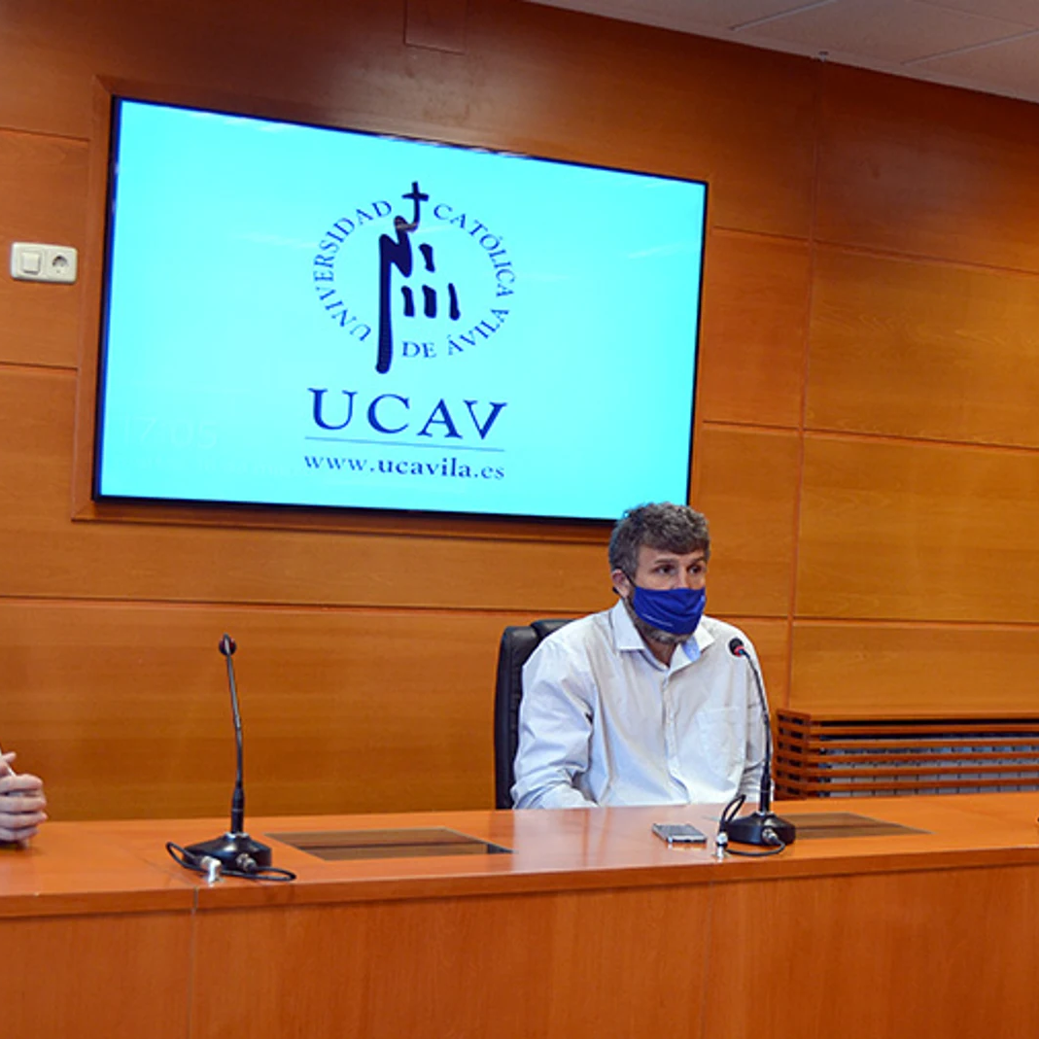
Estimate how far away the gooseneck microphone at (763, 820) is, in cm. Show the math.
Opposite edges: (746, 642), (737, 854)
True span parallel to the image plane ≈ 33.1 cm
Span in pixels = √((746 − 737)² + (854 − 642)²) = 212 px
Focal length ≈ 1740 px
Depth = focal length × true span ÷ span in pixels = 1740 × 33.1 ÷ 212 = 271.7 cm
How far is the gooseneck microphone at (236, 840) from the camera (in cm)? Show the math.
Opposite edges: (223, 633), (287, 881)
True span parallel to the image plane ≈ 33.4 cm
Span in pixels = √((287 − 223)² + (881 − 633)²) = 256 px
Depth = focal length × true span ÷ span in pixels = 1740 × 33.4 ÷ 256 = 227.0 cm
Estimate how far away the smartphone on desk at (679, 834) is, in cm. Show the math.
Opposite edges: (652, 834), (706, 835)
True span parallel to the image plane ≈ 8.5 cm
Span in pixels = √((706 − 652)² + (835 − 834)²) = 54 px
Depth = focal length × true span ÷ span in pixels = 1740 × 8.5 ÷ 54 = 273.9 cm
